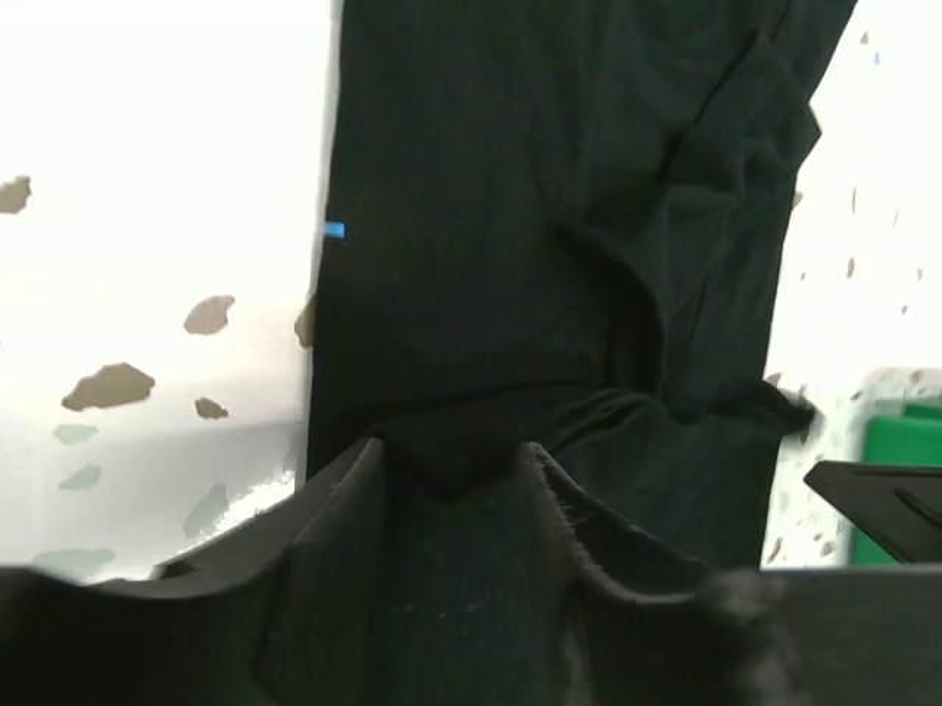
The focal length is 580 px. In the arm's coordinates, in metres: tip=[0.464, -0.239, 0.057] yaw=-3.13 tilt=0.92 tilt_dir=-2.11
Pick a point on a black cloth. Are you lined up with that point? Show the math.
Black cloth: at (564, 172)
Spot straight below the gripper: (385, 426)
Gap right in the image: about 0.071 m
Gap up in the image: about 0.086 m
Image right, in the arm's axes = (cos(yaw), sin(yaw)) = (cos(-3.13), sin(-3.13)) = (-1.000, -0.012)
Image up, in the arm's axes = (-sin(yaw), cos(yaw)) = (0.012, -1.000)
Move = gap right * image right + gap up * image up = 0.071 * (-1.000, -0.012) + 0.086 * (0.012, -1.000) = (-0.070, -0.087) m
Target = tip + move = (0.464, -0.239) + (-0.070, -0.087) = (0.394, -0.326) m
Distance to move = sqrt((-0.070)^2 + (-0.087)^2) = 0.112 m
Lined up (within 0.02 m)? 0.112 >= 0.02, so no
